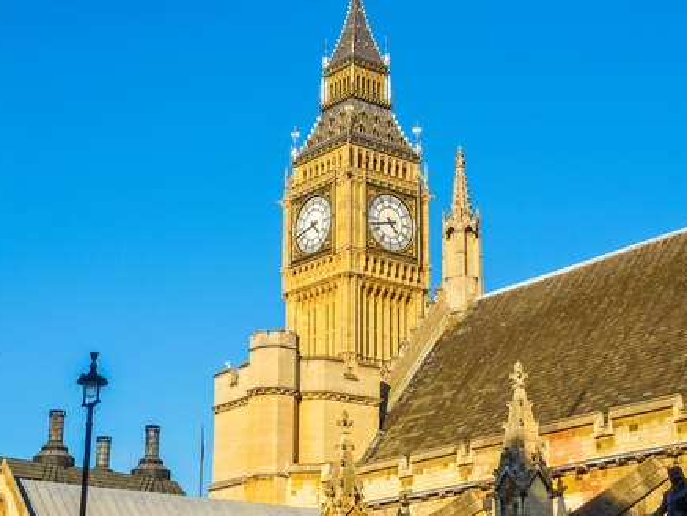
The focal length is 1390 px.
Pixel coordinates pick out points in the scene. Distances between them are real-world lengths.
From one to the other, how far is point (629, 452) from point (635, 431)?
1.71 feet

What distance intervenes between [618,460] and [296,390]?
14.4m

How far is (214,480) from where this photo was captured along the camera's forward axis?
4755cm

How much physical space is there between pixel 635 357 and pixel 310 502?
40.0 feet

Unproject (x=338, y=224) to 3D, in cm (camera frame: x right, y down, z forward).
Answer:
(-26, -188, 7742)

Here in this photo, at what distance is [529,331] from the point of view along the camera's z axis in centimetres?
4513

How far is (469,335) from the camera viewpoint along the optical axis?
49.1 meters

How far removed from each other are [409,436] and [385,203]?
36.0 metres

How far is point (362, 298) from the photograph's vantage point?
76.4 meters

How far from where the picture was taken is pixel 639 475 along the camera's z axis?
32724mm

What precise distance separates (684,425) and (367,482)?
42.3ft

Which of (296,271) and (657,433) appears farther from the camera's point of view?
(296,271)

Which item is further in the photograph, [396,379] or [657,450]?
[396,379]

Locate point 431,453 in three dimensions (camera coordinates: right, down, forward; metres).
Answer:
(2.54, 5.64, 40.31)

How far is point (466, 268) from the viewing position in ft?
172

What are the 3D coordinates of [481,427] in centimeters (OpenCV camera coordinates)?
(402, 491, 4056)

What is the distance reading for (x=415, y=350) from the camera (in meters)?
49.8

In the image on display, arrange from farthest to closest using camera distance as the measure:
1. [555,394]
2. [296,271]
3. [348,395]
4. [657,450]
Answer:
[296,271] > [348,395] > [555,394] > [657,450]

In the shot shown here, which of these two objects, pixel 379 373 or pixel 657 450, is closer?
pixel 657 450

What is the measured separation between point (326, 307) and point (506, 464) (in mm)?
48914

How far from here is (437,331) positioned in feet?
168

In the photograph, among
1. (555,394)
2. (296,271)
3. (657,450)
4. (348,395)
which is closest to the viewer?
(657,450)

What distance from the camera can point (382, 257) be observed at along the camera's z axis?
77.6 m
